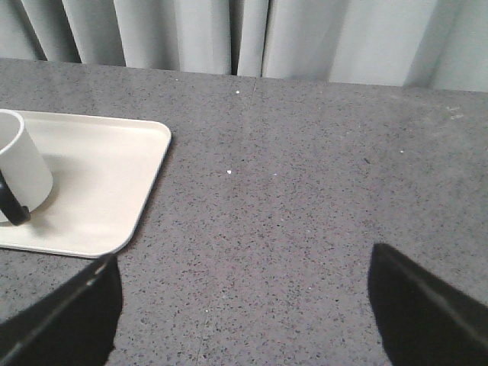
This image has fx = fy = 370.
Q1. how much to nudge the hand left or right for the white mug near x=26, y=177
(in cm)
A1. Best guess: 22.2 centimetres to the left.

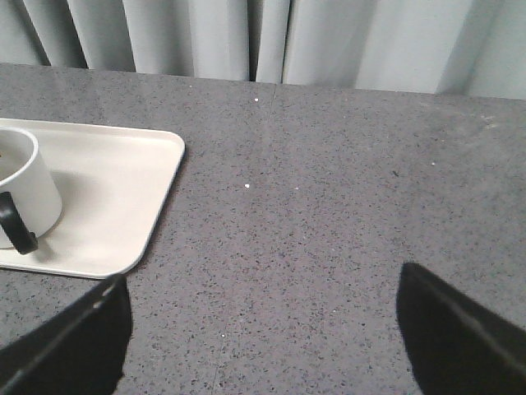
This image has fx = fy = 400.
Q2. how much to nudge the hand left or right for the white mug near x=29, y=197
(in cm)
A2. Best guess: 22.3 centimetres to the left.

